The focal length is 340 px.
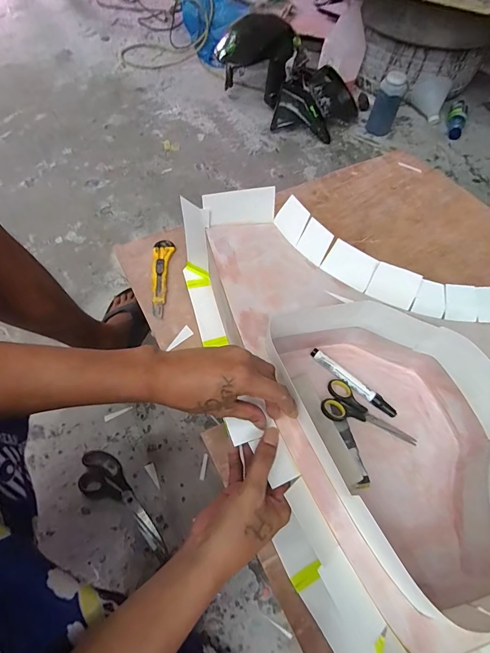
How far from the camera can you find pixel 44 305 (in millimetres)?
505

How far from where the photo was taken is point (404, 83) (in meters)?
1.19

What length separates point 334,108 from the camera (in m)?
1.27

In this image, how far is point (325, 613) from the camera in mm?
415

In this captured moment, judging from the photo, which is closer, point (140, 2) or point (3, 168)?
point (3, 168)

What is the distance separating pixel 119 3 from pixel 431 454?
2.37 metres

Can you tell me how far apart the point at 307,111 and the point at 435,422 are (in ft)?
3.88

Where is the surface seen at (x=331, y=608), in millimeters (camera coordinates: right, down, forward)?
(104, 342, 416)

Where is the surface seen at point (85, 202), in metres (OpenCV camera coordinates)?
(-0.494, -0.384, 1.064)

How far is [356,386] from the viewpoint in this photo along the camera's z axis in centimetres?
49.7

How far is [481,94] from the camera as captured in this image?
1527mm

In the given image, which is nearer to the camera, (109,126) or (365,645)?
(365,645)

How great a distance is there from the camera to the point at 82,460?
2.301 feet

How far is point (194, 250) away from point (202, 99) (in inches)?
42.71

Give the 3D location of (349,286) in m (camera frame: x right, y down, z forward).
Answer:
(0.154, -0.059, 0.503)

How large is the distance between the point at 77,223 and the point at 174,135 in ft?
1.70

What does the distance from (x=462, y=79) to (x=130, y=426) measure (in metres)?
1.80

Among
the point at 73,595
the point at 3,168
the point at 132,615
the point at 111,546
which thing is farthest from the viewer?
the point at 3,168

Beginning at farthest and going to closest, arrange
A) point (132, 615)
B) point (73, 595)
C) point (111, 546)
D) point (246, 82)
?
point (246, 82) → point (111, 546) → point (73, 595) → point (132, 615)

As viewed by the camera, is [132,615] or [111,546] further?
[111,546]

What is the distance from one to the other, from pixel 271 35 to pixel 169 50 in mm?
611

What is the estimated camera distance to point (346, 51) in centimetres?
135.4

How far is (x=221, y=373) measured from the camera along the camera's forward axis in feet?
1.05
